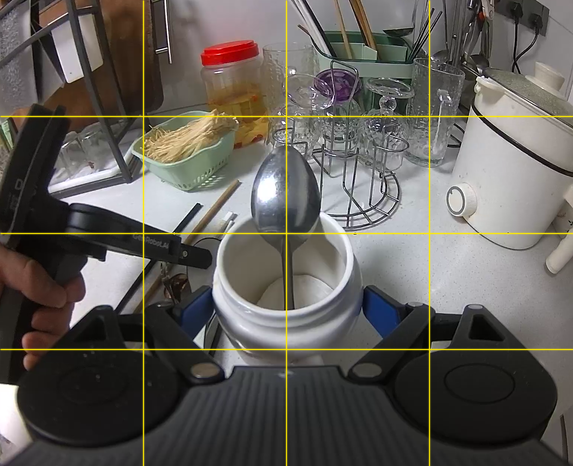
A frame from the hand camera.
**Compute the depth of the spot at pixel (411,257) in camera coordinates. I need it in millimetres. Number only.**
272

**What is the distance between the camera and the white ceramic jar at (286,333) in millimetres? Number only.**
104

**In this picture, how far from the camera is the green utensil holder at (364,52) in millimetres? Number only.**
349

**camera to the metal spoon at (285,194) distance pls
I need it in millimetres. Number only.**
126

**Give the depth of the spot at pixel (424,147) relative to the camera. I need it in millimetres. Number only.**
341

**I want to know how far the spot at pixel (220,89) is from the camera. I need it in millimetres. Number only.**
370

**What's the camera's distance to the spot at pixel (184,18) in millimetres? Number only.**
343

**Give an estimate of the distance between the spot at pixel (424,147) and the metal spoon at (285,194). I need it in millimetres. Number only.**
308

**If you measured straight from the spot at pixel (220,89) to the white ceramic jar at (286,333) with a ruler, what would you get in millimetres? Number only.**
383

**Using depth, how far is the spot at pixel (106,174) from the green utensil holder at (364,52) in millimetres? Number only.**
452

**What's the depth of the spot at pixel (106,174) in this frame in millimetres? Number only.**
368

